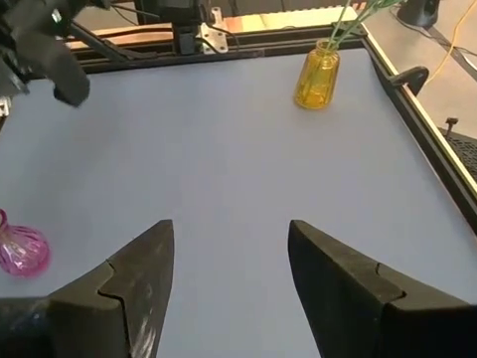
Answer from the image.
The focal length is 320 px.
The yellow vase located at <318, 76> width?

6.0 cm, roughly.

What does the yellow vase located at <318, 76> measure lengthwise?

around 11.5 cm

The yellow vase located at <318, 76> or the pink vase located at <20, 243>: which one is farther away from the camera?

The farther one is the yellow vase.

